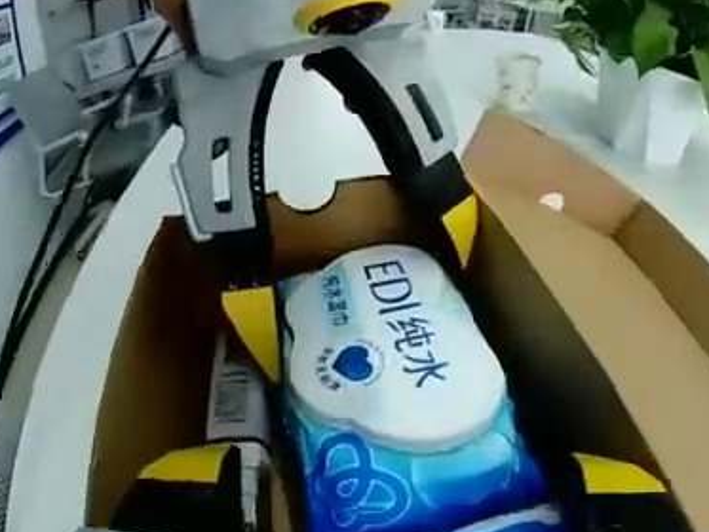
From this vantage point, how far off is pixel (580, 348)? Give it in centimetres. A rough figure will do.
Pixel (580, 348) sits about 11 cm away.
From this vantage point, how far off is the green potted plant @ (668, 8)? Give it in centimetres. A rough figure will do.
The green potted plant @ (668, 8) sits about 25 cm away.
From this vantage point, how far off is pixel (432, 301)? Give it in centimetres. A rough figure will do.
Pixel (432, 301) sits about 16 cm away.
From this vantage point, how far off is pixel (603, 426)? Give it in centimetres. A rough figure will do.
Pixel (603, 426) sits about 10 cm away.
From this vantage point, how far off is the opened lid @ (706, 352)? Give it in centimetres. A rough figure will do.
The opened lid @ (706, 352) sits about 16 cm away.
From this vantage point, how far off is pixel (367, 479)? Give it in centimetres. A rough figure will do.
Pixel (367, 479) sits about 11 cm away.
